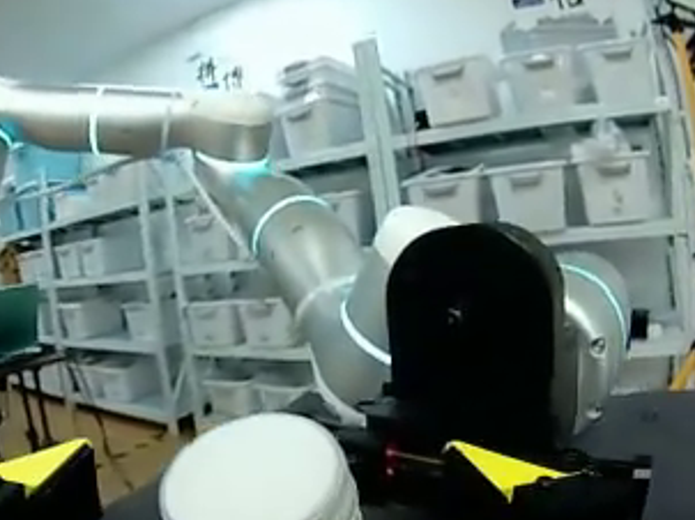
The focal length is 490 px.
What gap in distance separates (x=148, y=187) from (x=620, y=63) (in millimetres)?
2284

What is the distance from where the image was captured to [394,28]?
2.290 meters

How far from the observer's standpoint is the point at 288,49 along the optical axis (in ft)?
8.431

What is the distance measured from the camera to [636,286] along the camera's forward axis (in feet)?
5.987

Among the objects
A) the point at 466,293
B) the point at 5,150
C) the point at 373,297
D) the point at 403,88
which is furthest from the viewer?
the point at 403,88

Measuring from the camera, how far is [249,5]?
2.644m

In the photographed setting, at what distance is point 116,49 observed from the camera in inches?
119.22

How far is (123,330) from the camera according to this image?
2880mm

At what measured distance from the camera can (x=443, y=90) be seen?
5.525ft

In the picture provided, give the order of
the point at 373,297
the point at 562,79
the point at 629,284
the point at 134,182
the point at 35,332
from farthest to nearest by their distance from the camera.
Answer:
the point at 134,182, the point at 629,284, the point at 562,79, the point at 35,332, the point at 373,297

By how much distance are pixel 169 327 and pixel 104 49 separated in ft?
7.038

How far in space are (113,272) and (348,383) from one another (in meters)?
2.633

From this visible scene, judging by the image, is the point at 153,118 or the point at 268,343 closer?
the point at 153,118

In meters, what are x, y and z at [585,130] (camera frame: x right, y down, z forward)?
(0.952, -0.511, 1.707)

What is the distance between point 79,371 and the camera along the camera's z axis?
2753 millimetres

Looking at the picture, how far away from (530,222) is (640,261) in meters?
0.691

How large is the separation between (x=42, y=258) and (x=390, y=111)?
2.585 meters

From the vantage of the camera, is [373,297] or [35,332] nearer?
[373,297]

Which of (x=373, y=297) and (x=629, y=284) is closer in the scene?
(x=373, y=297)

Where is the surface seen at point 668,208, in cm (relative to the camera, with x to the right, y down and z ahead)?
(135.0, -22.7, 169.6)

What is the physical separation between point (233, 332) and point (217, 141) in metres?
1.712

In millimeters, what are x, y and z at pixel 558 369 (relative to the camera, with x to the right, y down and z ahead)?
(73, 36, 152)

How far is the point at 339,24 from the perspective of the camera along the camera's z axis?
7.939 ft
